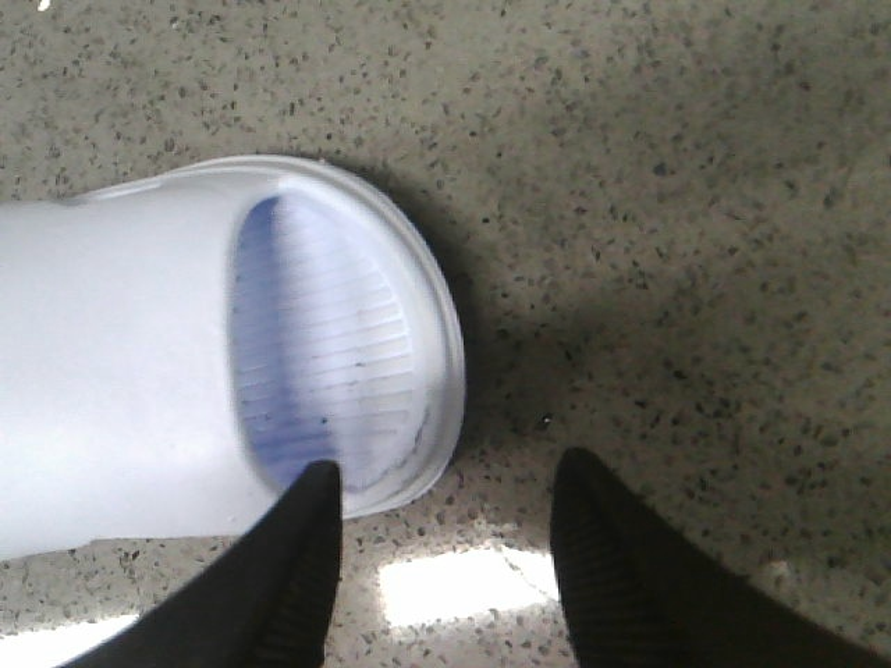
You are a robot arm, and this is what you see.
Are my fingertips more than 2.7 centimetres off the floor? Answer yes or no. yes
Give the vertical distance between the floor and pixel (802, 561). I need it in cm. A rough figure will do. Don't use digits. zero centimetres
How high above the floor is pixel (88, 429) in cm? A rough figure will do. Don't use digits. five centimetres
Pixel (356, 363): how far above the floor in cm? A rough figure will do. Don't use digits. two centimetres
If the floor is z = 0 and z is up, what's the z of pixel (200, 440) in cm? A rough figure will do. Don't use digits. four centimetres
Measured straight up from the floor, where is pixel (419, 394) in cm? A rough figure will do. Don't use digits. three centimetres
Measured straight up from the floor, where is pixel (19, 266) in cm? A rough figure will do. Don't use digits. five centimetres
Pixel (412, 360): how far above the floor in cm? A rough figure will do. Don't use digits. three centimetres
